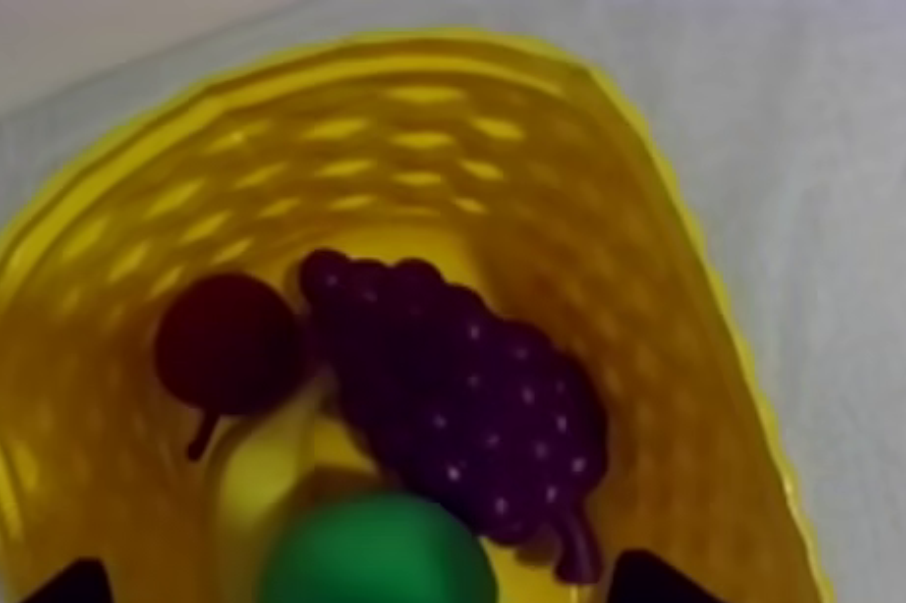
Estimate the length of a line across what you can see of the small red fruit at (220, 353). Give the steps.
Physical size ≈ 5.1 cm
Opposite edges: (166, 389), (290, 309)
Size in the image = √((290 - 166)² + (389 - 309)²) = 148 px
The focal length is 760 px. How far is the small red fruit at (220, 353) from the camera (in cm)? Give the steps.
Depth = focal length × physical size / size in the image = 760 × 5.1 / 148 = 26.2 cm
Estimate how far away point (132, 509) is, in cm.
24.1
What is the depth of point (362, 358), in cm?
24.3
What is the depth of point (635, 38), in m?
0.284
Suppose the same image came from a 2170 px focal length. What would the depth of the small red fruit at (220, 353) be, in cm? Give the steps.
Depth = focal length × physical size / size in the image = 2170 × 5.1 / 148 = 74.8 cm
